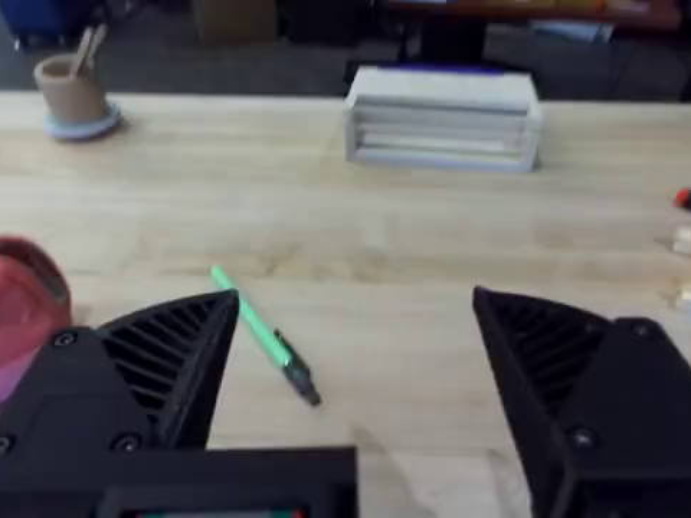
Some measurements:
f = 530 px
Distance of the surface at 363,56 relative to the pen near 262,335 (cm)? Just the number.
=> 283.6
How far away from the viewer does the pen near 262,335 sit (cm)? Just the number.
=> 35.4
From the camera's viewpoint, is the surface at 9,376 closer in than the surface at 685,236? Write 1 for yes and 0 for no.
=> 1
What's the camera depth reading for the surface at 363,56 (cm)? Just the number.
=> 292.6
